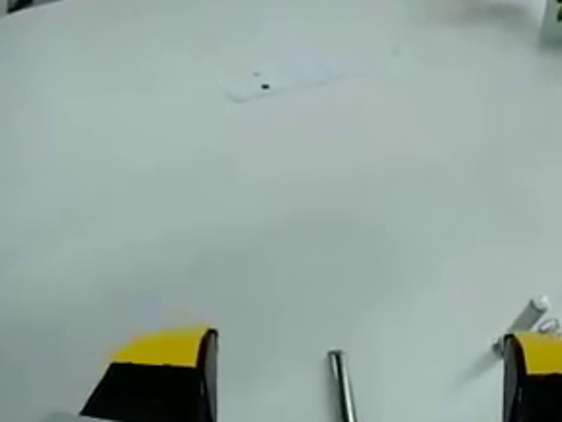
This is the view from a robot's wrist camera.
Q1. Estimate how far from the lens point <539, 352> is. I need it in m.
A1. Depth: 0.089 m.

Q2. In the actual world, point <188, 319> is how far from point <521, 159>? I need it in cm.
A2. I get 35.5 cm.

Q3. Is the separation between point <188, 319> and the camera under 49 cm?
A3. Yes.

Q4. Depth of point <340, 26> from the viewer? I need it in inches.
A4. About 24.6 in.

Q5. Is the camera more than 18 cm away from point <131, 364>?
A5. No.

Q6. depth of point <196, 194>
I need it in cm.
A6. I'd estimate 34.6 cm.

